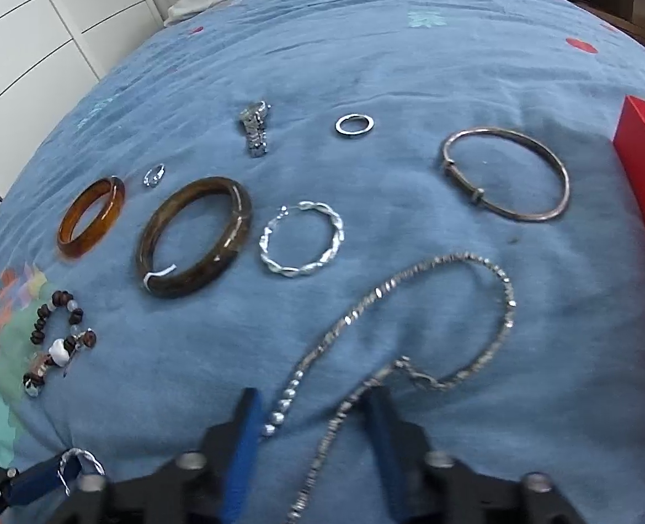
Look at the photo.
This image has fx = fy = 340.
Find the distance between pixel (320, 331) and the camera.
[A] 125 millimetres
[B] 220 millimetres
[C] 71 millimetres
[A] 125 millimetres
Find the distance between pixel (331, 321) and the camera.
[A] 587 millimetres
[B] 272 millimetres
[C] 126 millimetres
[C] 126 millimetres
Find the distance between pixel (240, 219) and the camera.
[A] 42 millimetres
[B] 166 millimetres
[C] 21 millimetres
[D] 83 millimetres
[B] 166 millimetres
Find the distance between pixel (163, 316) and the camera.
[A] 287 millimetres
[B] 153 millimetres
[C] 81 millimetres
[B] 153 millimetres
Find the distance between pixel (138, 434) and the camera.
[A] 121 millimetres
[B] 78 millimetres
[A] 121 millimetres
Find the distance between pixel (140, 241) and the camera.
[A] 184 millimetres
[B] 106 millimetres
[A] 184 millimetres
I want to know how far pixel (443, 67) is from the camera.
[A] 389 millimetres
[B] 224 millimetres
[B] 224 millimetres
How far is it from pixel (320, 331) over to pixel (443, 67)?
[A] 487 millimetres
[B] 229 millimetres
[B] 229 millimetres
